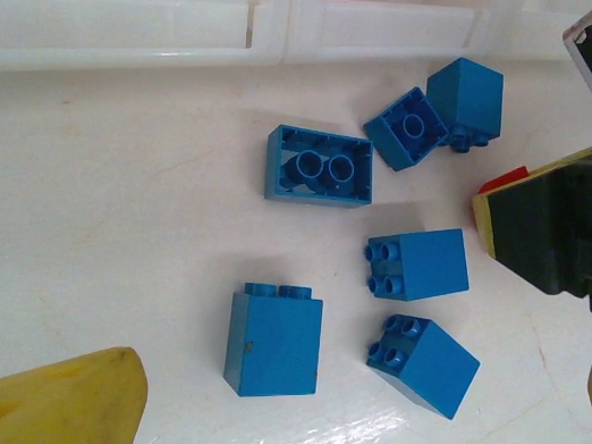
Query: Teleop check — nudging the hand 0.08 meters forward, would it still be short of the blue lego at <409, 130>?
Result: Yes.
Query: Which is closer to the gripper's fingertips, the blue brick at <314, 167> or the blue block at <273, 341>? Tell me briefly.
Result: the blue block
Query: Relative to where the hand is now, is the blue lego at <409, 130> left or right? Tell me briefly.
Result: Easy: right.
